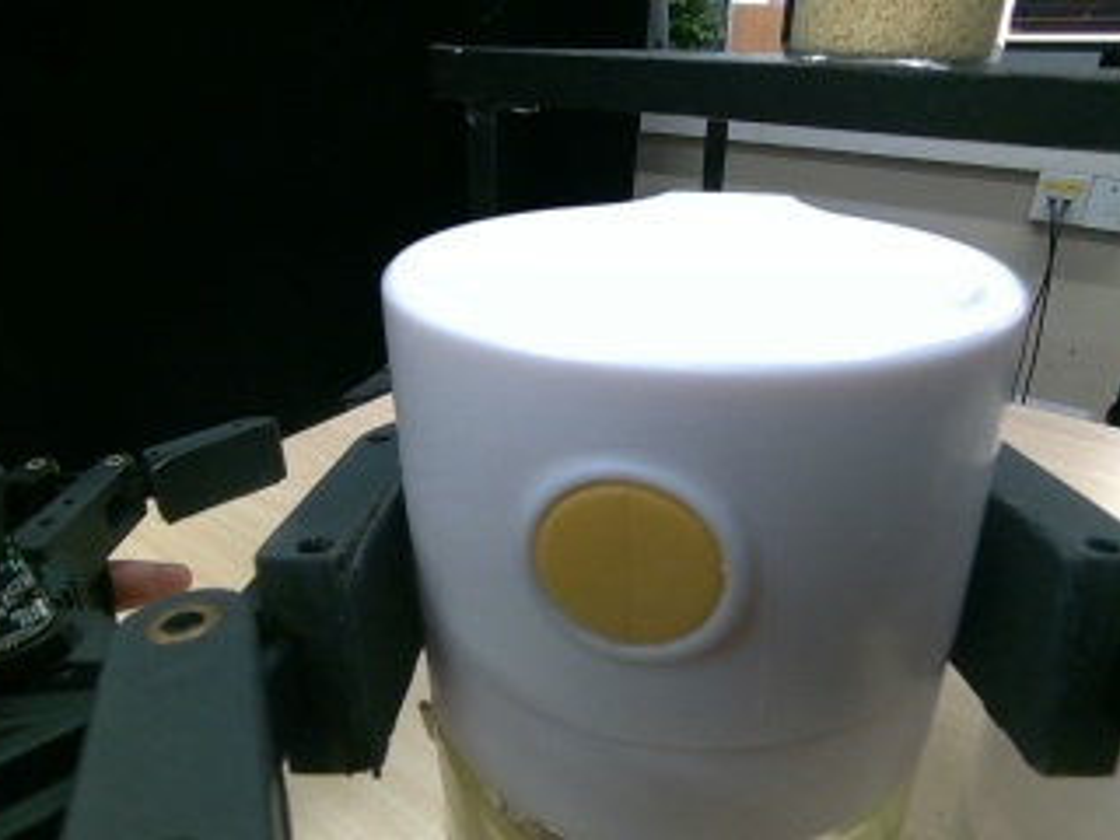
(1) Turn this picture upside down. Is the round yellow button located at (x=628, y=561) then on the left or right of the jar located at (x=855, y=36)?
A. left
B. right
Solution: B.
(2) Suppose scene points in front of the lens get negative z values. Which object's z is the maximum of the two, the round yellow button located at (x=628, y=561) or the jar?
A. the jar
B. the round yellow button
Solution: B.
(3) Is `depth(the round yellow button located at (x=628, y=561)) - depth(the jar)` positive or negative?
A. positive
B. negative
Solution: B.
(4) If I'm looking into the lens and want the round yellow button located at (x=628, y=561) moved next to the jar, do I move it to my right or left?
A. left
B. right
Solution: A.
